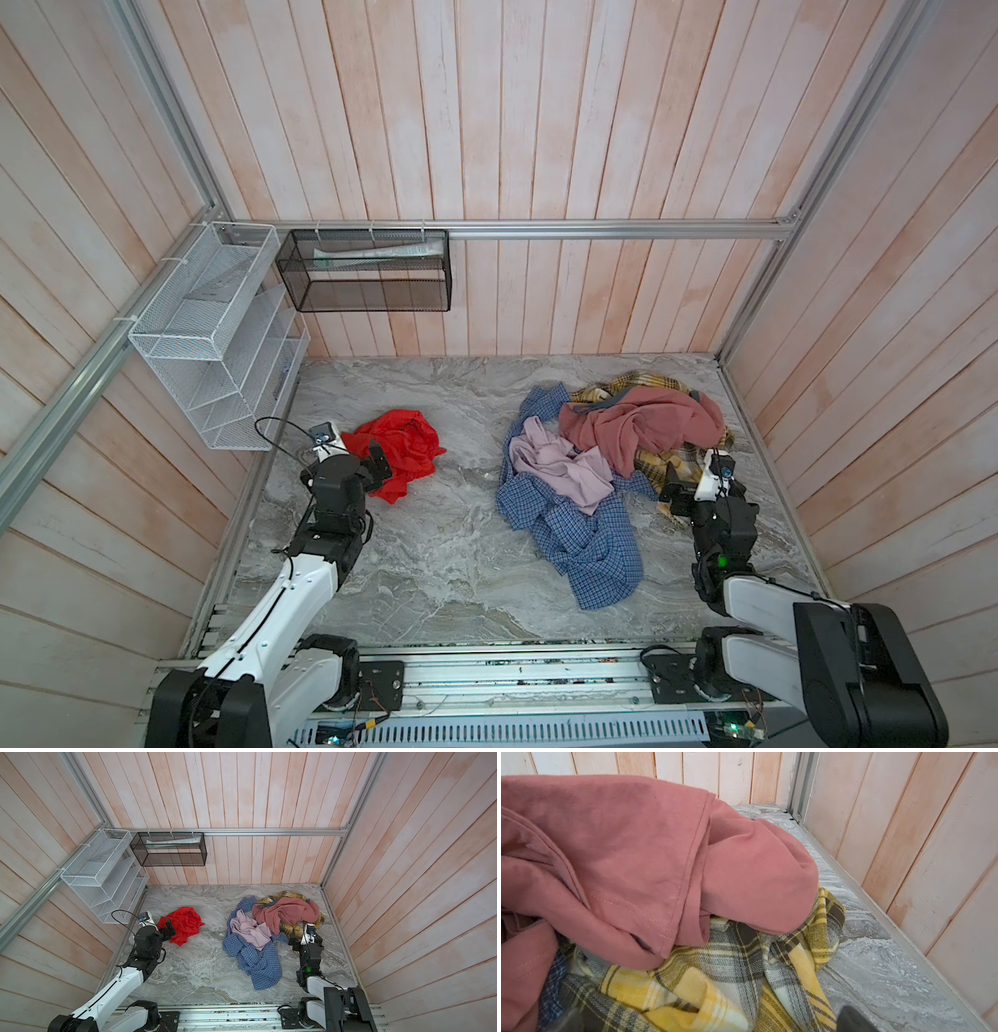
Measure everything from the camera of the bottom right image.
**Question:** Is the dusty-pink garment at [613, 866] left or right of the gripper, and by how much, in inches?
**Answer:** That's 2.5 in left.

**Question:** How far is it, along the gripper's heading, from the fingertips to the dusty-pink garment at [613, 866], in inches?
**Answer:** Something like 3.7 in.

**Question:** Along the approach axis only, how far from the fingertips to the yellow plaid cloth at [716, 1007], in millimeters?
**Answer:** Approx. 47 mm.

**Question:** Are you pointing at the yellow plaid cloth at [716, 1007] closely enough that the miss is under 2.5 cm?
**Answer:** No.

